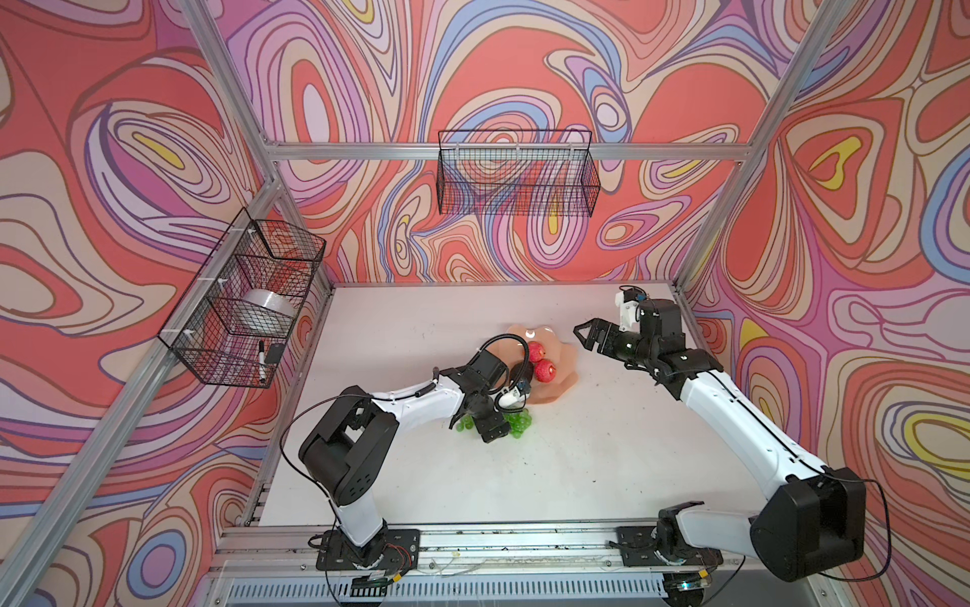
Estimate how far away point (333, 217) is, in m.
1.078
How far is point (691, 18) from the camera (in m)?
0.752
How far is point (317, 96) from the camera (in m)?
0.842
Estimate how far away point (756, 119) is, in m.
0.882
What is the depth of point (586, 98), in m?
0.865
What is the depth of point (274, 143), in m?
0.893
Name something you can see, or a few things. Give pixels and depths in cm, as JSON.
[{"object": "silver tape roll", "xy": [281, 307], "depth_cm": 74.5}]
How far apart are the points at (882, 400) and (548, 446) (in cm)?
61.2
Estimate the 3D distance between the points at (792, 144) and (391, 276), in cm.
112.4
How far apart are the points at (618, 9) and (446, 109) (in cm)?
40.3
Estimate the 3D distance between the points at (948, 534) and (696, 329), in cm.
70.3
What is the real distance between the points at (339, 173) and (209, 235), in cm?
36.0
